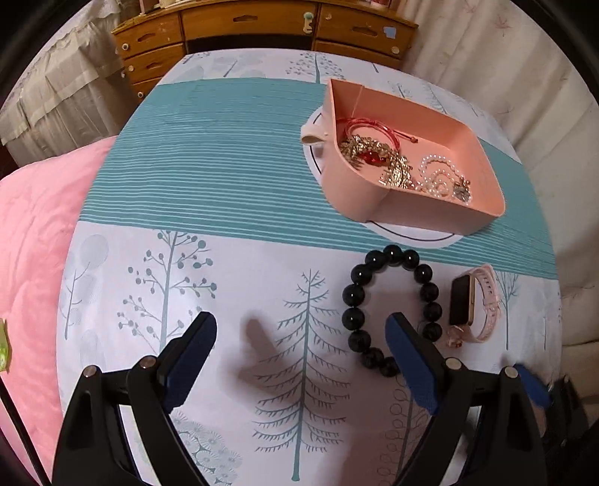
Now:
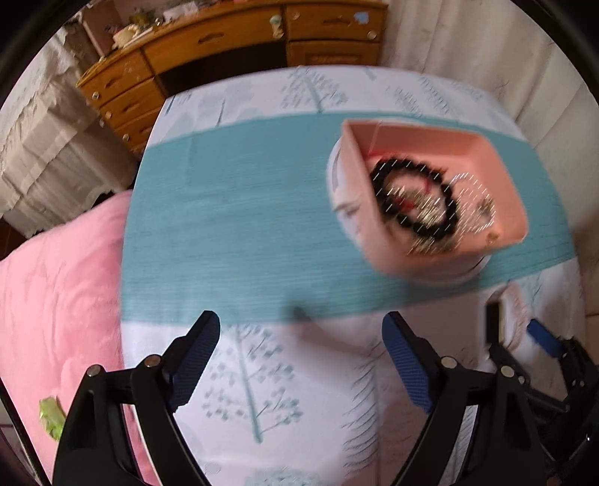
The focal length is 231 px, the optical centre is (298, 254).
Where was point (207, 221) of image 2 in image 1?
[185, 142]
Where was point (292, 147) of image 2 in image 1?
[282, 101]
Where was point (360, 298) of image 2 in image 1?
[308, 229]
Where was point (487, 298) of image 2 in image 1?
[456, 276]
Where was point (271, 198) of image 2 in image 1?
[248, 132]
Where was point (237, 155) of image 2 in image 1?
[231, 99]
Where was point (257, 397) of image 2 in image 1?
[172, 312]
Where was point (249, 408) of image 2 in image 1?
[161, 325]
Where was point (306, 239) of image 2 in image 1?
[268, 167]
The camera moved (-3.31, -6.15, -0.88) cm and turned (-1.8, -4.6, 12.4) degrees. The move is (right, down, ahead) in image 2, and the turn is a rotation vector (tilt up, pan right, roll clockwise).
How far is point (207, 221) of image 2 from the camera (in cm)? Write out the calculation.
Match in image 1: (185, 142)
Lens distortion: too large to triangulate
Estimated depth ≈ 20.4 cm
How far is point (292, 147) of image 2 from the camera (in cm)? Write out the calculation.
Match in image 1: (282, 101)
Lens distortion: too large to triangulate
Estimated depth ≈ 22.5 cm
